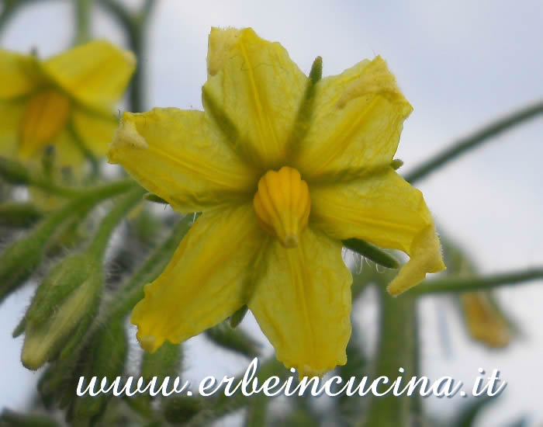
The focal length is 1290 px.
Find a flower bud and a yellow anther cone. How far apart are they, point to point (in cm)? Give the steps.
Flower bud: at (60, 308), depth ≈ 11.5 cm
Yellow anther cone: at (283, 205), depth ≈ 10.9 cm
Offset across the image ≈ 2.2 cm
Depth offset = 11.5 - 10.9 = 0.6 cm
Straight-line distance = √(offset across the image² + depth offset²) = √(2.2² + 0.6²) = 2.3 cm
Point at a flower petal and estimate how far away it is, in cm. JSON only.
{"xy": [181, 159], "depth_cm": 10.9}
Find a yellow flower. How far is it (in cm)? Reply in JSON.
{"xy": [276, 199], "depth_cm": 11.0}
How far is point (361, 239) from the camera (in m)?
0.111
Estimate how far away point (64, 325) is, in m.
0.113
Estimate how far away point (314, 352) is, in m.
0.108
